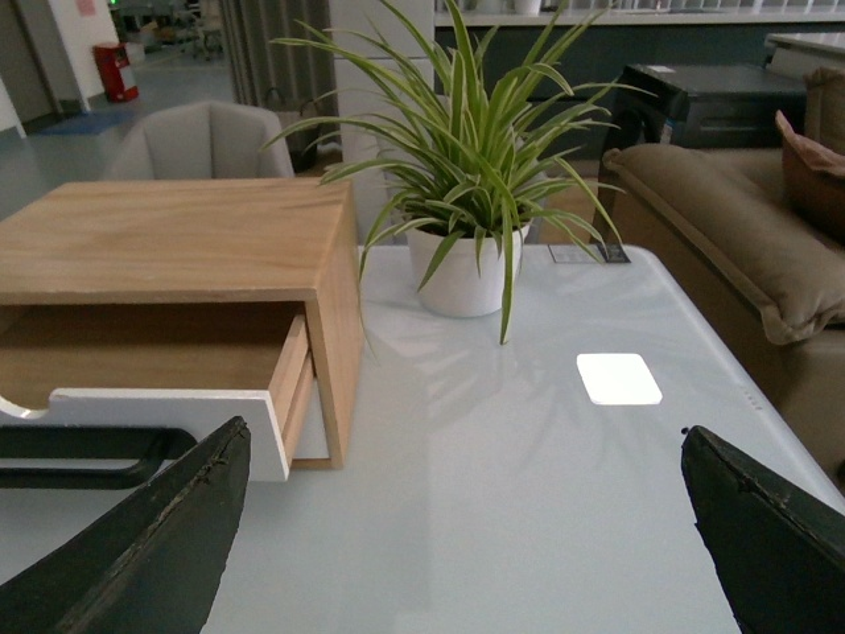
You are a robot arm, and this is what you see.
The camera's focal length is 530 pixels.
The range from the camera to the drawer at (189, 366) is 46 cm.
To line up with the drawer, the gripper must shift left.
